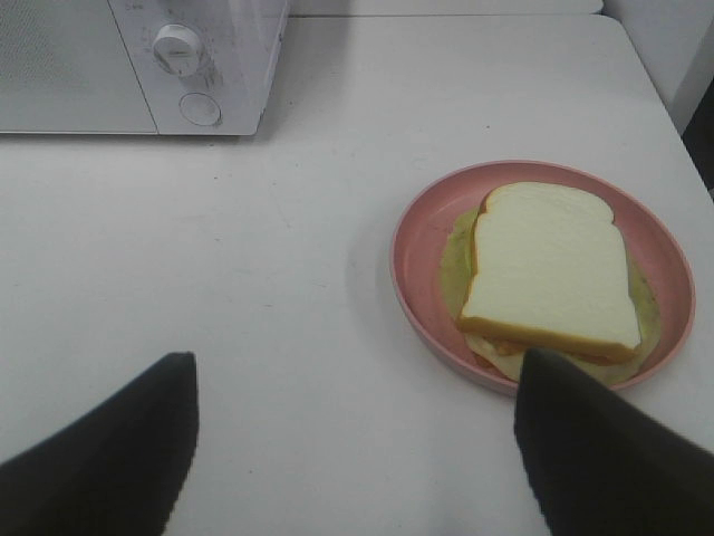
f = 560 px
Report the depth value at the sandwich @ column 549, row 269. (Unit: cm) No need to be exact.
Approximately 37 centimeters.
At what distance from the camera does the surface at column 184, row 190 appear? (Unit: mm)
Approximately 500 millimeters.
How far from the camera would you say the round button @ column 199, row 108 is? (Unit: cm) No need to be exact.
Approximately 50 centimeters.
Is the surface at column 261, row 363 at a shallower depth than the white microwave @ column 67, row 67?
Yep.
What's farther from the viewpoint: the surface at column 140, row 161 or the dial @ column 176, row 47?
The surface at column 140, row 161.
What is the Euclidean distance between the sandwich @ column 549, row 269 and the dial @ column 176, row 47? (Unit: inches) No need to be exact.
Approximately 13 inches.
